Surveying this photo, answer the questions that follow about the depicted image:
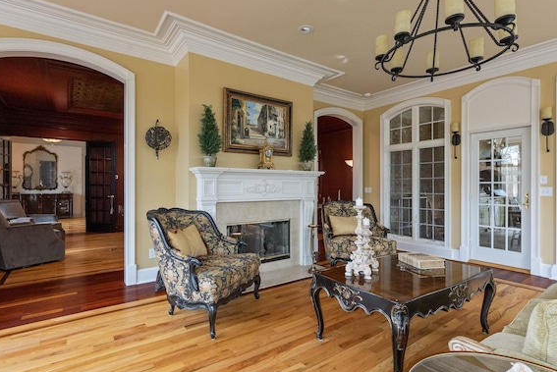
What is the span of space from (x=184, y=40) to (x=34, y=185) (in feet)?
34.0

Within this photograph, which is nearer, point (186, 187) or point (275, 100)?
point (186, 187)

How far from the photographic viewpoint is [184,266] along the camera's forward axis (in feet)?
8.41

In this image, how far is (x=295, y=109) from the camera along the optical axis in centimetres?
468

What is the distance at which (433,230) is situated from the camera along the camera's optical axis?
17.9 ft

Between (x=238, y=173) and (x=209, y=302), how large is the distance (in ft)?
5.88

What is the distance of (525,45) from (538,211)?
2.17 metres

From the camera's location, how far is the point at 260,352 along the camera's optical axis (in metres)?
2.20

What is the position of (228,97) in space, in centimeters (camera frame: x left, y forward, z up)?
(65, 396, 113)

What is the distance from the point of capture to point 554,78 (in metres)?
4.06

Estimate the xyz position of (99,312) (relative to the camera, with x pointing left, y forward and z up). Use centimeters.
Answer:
(170, 288, -121)

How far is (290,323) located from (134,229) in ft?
7.39

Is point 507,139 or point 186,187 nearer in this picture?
point 186,187

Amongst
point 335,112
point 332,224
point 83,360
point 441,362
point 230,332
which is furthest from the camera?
point 335,112

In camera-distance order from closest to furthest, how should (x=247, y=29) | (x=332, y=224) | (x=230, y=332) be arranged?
(x=230, y=332) < (x=247, y=29) < (x=332, y=224)

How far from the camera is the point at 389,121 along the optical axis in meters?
6.18

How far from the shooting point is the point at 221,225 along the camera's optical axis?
386 centimetres

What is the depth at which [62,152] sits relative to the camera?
1117 centimetres

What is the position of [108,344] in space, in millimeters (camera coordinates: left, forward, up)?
(1298, 2309, -1208)

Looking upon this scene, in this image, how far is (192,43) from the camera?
12.0 ft

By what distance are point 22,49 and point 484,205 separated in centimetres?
629

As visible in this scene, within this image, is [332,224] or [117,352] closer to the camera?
[117,352]

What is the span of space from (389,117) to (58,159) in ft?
37.2
